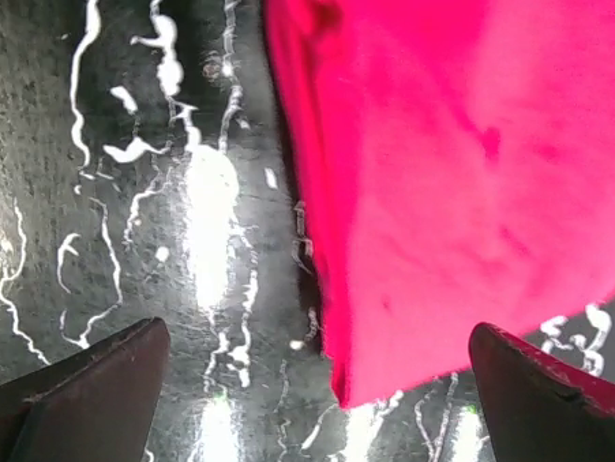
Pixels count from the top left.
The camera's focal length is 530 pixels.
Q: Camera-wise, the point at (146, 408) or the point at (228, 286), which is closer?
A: the point at (146, 408)
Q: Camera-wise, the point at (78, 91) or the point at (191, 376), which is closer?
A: the point at (78, 91)
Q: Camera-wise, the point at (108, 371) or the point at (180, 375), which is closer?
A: the point at (108, 371)
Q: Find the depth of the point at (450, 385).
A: about 343 mm
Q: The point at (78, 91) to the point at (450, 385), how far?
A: about 275 mm
